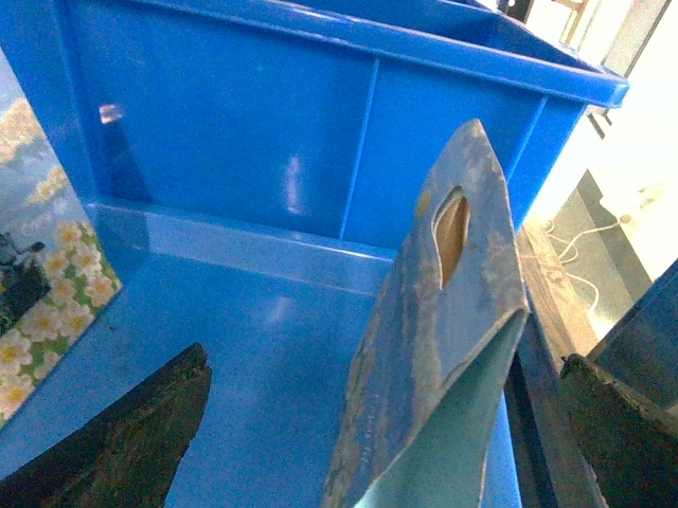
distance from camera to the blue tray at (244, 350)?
roughly 0.266 m
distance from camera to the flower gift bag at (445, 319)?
roughly 0.110 m
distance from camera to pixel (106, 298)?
roughly 0.275 m
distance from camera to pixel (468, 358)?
roughly 0.085 m
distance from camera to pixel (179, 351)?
roughly 0.257 m
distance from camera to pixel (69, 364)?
roughly 0.239 m
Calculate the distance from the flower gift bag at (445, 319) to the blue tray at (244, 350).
roughly 0.184 m
